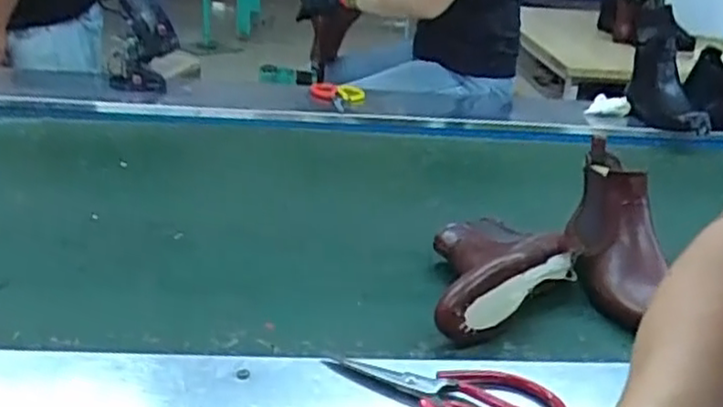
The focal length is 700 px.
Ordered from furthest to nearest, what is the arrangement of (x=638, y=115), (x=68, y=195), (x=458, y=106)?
(x=458, y=106) > (x=638, y=115) > (x=68, y=195)

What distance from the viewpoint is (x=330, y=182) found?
1.32m

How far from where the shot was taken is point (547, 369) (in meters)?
0.64

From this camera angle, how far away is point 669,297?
1.092ft

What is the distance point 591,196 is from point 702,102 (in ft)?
2.22

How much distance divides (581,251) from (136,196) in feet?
1.95

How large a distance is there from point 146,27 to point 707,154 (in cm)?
108.5

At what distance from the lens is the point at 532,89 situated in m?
2.57

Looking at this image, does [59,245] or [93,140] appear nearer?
[59,245]

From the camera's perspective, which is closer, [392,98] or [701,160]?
[701,160]

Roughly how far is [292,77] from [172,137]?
1.288 feet

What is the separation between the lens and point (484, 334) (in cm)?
70.5

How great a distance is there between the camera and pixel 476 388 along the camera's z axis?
586mm

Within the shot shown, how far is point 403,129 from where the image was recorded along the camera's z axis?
1.32 metres

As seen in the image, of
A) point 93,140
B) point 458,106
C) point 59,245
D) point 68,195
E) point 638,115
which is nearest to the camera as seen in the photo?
point 59,245

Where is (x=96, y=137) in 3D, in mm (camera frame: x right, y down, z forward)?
(-483, -120, 1276)

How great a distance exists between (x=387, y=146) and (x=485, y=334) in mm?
653

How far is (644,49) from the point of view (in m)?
1.49

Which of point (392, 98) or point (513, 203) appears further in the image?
point (392, 98)

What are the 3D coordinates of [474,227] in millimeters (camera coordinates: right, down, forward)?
(136, 29, 845)

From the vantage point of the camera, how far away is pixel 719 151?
129.9cm

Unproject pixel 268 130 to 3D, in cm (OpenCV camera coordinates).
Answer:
(-17.1, -13.4, 129.7)

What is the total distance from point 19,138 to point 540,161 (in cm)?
91.6
